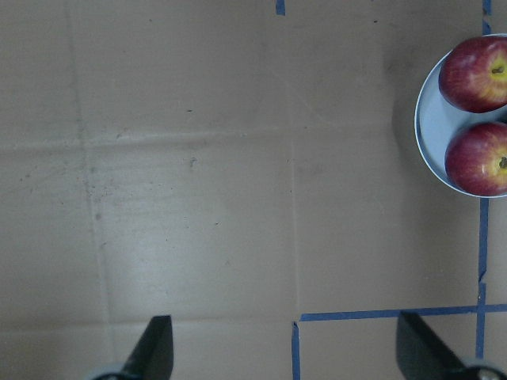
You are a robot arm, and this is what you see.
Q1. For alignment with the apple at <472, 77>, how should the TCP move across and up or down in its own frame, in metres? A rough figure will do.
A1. It's 0.20 metres right and 0.15 metres up in the gripper's frame.

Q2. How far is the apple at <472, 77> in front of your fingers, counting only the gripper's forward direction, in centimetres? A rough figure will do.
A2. It's 22 centimetres.

